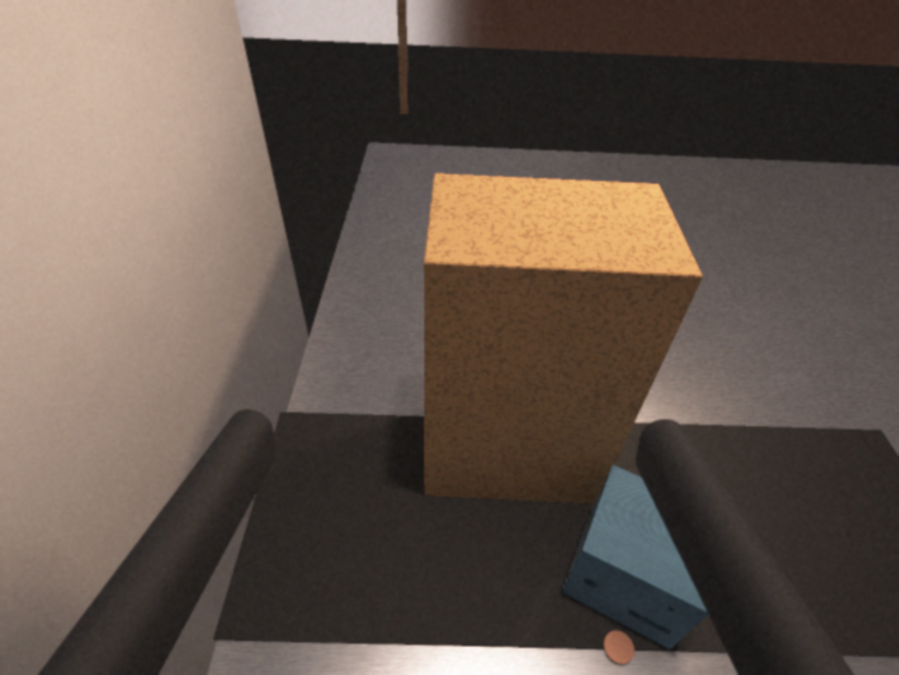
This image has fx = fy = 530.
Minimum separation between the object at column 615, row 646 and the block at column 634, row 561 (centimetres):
0.6 centimeters
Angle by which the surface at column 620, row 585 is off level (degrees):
90 deg
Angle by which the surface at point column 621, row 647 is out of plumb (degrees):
90 deg
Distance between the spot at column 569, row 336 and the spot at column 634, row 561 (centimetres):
16.4 centimeters
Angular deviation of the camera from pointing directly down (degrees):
45 deg
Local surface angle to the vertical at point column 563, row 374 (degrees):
0 deg
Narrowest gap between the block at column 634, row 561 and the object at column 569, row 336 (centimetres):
0.8 centimeters
